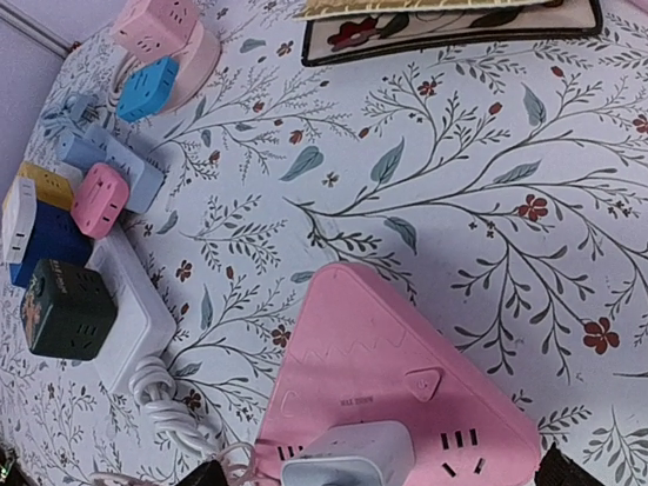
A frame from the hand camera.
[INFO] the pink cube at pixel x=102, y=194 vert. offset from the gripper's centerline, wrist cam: up by 1.4 inches
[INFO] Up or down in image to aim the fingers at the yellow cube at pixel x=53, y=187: up
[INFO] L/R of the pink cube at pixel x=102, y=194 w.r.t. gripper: left
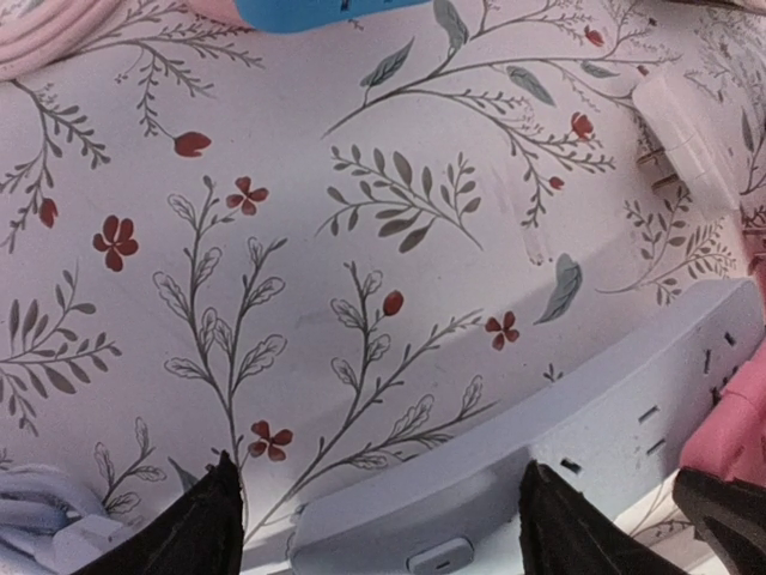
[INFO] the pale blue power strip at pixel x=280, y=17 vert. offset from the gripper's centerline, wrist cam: up by 4.3 inches
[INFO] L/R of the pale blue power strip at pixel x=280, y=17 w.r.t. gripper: left
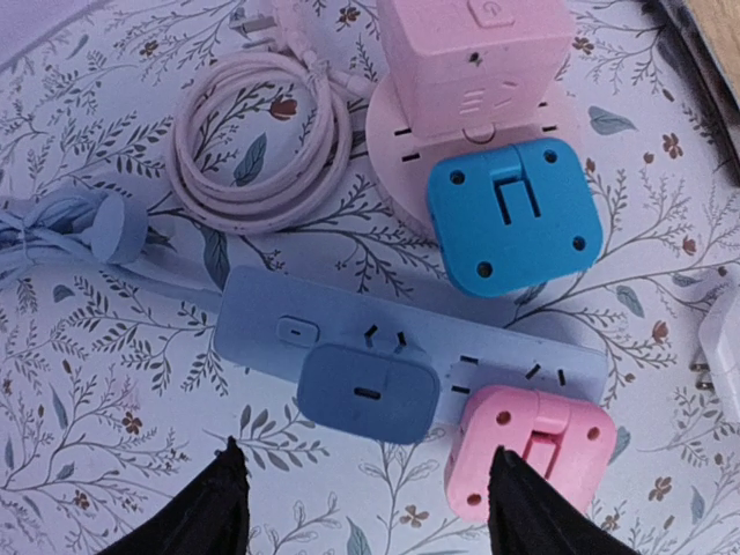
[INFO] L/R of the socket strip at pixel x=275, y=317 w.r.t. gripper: left
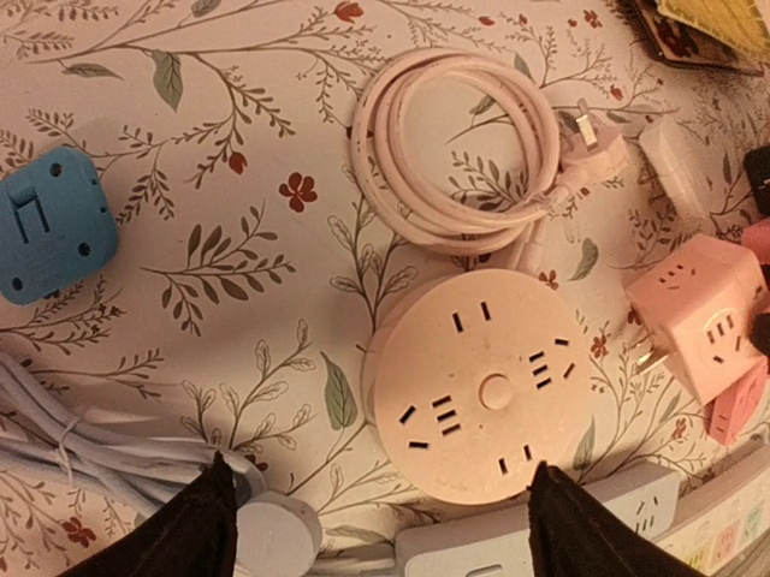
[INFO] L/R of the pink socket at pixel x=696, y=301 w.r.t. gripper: right
